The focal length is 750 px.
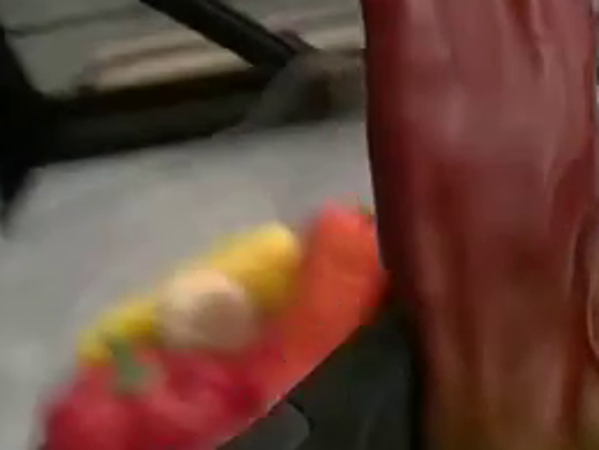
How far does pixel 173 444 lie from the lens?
0.966ft

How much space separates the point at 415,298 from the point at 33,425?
12.80 inches

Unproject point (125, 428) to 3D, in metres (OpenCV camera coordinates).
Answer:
(-0.063, 0.076, 0.297)

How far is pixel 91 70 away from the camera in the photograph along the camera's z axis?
0.588 meters

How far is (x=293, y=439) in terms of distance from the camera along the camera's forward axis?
68 millimetres

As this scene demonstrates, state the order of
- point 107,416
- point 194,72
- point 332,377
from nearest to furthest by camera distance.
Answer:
point 332,377, point 107,416, point 194,72

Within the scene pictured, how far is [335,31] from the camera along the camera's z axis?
1.754ft

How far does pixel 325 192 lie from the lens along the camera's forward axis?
1.485 feet

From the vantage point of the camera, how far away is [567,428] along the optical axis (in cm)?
8.8

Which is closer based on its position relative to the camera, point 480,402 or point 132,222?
point 480,402

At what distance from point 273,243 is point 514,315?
286 millimetres

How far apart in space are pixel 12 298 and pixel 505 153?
1.317 ft

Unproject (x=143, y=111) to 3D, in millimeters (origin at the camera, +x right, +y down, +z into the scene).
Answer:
(-104, -78, 541)

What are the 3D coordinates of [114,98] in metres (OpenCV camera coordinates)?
(-0.125, -0.088, 0.545)

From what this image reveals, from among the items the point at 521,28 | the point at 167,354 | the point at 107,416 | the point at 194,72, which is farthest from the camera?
the point at 194,72

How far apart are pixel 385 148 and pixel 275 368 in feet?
0.732

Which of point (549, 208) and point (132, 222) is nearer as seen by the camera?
point (549, 208)

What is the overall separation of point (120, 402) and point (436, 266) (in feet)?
0.769

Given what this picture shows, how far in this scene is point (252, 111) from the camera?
51.6 centimetres

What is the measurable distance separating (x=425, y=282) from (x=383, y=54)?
34mm

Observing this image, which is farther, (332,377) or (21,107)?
(21,107)

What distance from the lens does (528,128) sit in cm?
9.9

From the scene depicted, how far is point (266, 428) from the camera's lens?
7.0cm
